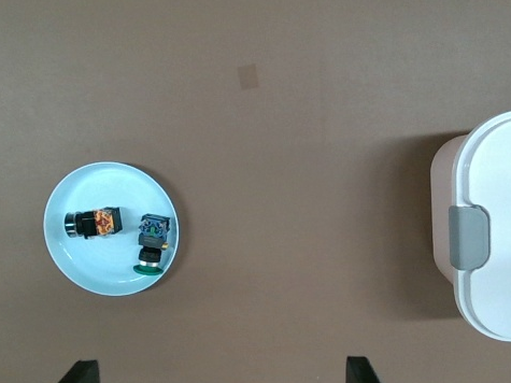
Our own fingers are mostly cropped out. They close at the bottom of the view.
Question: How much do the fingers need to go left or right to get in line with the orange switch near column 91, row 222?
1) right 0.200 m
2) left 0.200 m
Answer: 2) left 0.200 m

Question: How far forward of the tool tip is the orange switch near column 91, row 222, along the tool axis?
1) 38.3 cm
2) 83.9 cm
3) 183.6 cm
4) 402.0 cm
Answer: 1) 38.3 cm

